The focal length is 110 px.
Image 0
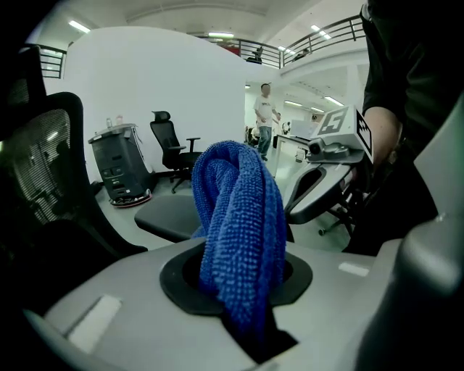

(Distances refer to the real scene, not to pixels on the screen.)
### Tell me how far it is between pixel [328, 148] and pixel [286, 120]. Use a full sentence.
Going straight from pixel [328, 148] to pixel [286, 120] covers 6.12 m.

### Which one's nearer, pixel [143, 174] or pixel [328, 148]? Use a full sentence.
Between pixel [328, 148] and pixel [143, 174], the nearer to the camera turns out to be pixel [328, 148].

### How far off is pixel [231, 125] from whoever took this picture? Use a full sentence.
Pixel [231, 125] lies at roughly 1.73 m from the camera.

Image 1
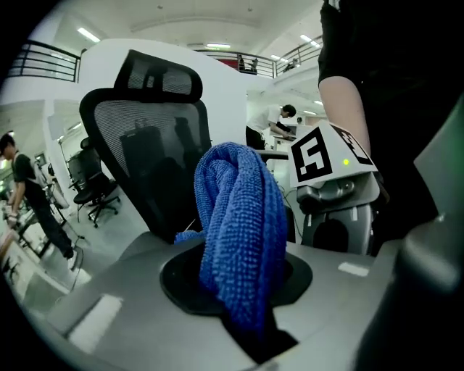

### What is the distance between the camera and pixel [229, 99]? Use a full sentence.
Relative to the camera, pixel [229, 99] sits at a depth of 1.84 m.

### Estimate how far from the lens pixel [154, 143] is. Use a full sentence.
Pixel [154, 143] is at a depth of 0.29 m.

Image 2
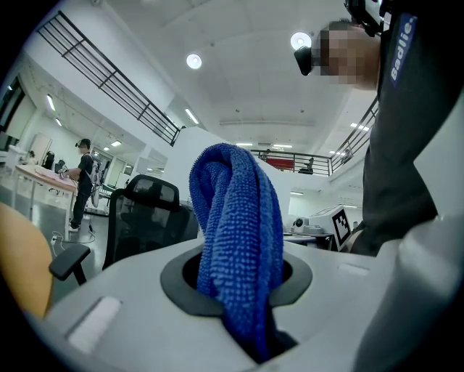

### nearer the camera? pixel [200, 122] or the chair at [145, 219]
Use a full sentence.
Between pixel [200, 122] and the chair at [145, 219], the one closer to the camera is the chair at [145, 219].

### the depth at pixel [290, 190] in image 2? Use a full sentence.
Relative to the camera, pixel [290, 190] in image 2 sits at a depth of 2.10 m.

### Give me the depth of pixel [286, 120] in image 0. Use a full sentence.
From where the picture was taken, pixel [286, 120] in image 0 is about 4.78 m away.

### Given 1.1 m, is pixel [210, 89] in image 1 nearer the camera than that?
nope

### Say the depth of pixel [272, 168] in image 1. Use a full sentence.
The z-distance from the camera to pixel [272, 168] in image 1 is 2.30 m.

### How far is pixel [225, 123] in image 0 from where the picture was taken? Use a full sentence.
The range from the camera to pixel [225, 123] in image 0 is 1.69 m.

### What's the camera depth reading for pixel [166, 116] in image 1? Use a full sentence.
In camera coordinates, pixel [166, 116] in image 1 has a depth of 0.33 m.

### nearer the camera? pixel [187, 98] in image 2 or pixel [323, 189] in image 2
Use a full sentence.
Of pixel [187, 98] in image 2 and pixel [323, 189] in image 2, the lower depth value goes to pixel [323, 189] in image 2.

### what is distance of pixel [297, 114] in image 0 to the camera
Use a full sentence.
The z-distance from the camera to pixel [297, 114] in image 0 is 4.71 m.

